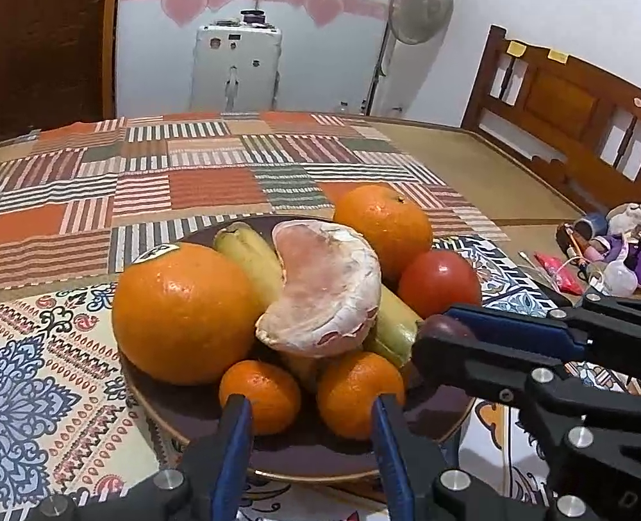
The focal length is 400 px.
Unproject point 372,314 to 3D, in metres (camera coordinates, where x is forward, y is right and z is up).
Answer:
(0.152, 0.020, -0.021)

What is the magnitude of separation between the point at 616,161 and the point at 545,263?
0.689 metres

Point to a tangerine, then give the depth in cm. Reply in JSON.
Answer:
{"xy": [357, 393], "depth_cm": 14.3}

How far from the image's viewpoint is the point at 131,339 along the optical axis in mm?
142

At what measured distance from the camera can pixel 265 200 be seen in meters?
0.742

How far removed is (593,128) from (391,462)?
1460 mm

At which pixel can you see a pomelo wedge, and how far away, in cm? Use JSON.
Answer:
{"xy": [325, 297], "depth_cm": 15.3}

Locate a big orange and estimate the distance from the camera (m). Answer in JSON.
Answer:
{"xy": [184, 313], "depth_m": 0.144}

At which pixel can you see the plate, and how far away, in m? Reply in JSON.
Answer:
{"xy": [315, 460], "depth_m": 0.142}

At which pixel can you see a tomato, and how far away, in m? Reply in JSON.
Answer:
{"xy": [440, 284], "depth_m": 0.194}

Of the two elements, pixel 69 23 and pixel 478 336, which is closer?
pixel 478 336

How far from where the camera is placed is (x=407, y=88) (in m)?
2.010

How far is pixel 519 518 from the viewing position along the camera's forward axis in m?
0.061

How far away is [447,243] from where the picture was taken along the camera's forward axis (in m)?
0.343

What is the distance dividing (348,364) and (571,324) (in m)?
0.090

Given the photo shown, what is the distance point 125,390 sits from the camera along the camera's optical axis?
0.174 m

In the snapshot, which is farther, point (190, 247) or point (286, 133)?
point (286, 133)

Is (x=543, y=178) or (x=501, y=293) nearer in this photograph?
(x=501, y=293)

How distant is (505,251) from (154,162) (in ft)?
2.594

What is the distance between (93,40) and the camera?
185.6 cm

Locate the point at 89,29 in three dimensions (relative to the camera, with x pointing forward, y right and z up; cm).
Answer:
(179.8, -138.4, 146.8)

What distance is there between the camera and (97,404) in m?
0.164
